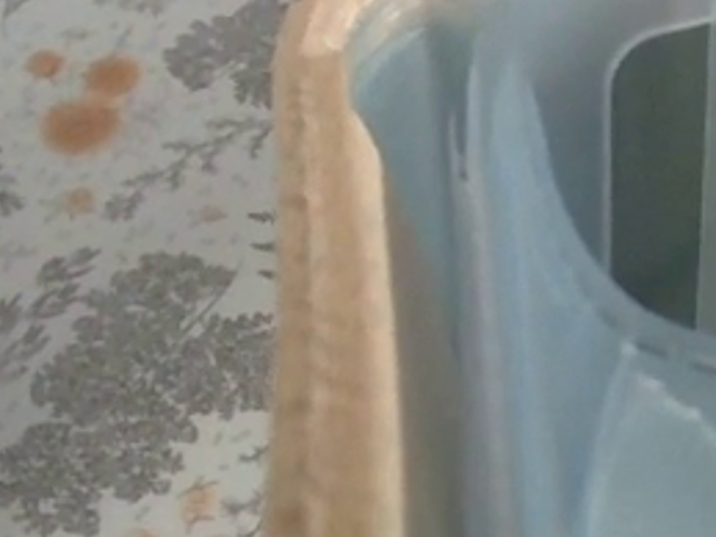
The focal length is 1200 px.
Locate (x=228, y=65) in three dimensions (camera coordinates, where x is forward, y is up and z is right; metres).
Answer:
(0.673, 0.112, -0.070)

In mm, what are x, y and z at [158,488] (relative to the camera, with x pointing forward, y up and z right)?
(505, -91, -81)

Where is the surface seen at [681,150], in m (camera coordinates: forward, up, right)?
(0.079, 0.008, 0.022)

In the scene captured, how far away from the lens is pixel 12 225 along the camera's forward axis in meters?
0.60

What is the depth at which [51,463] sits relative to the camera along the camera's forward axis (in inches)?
20.19

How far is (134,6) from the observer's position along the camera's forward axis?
0.70 metres

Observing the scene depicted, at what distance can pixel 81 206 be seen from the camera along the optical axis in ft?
1.99

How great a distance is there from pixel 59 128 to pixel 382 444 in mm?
606

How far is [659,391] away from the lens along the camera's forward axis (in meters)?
0.07

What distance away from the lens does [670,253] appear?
82mm

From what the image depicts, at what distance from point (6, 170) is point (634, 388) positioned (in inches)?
23.05

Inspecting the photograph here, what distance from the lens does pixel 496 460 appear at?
63mm

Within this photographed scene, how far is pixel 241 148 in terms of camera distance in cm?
63.3

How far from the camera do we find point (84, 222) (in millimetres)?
599
